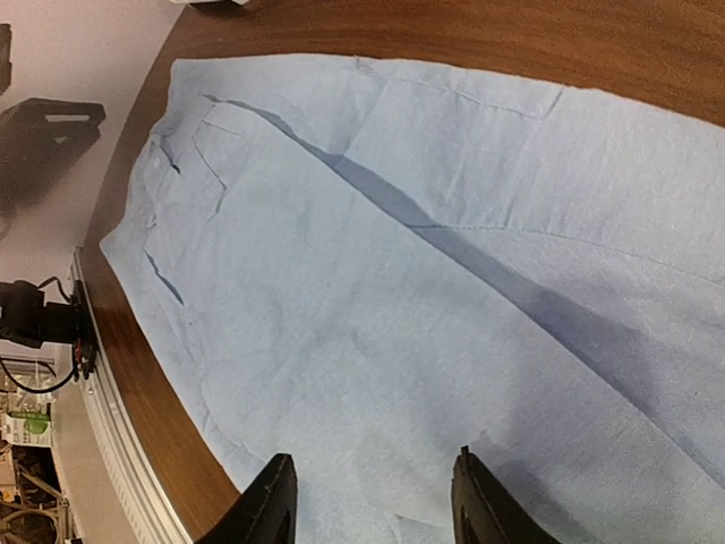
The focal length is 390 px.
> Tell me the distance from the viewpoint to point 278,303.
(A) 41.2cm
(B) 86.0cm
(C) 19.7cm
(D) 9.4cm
C
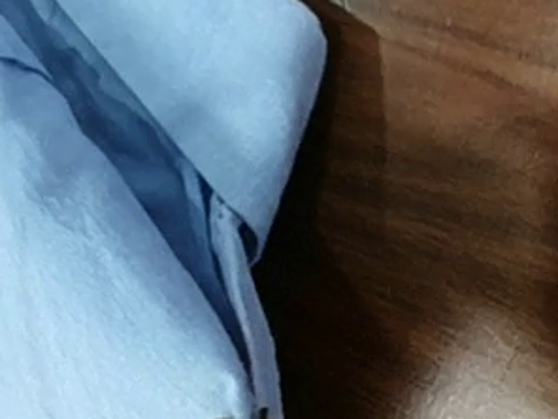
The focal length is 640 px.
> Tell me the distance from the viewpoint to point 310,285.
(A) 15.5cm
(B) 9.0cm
A
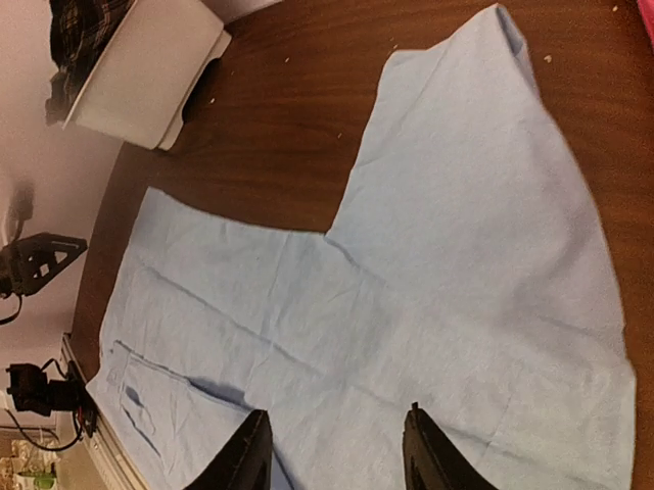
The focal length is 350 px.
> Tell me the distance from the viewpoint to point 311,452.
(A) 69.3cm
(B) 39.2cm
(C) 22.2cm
C
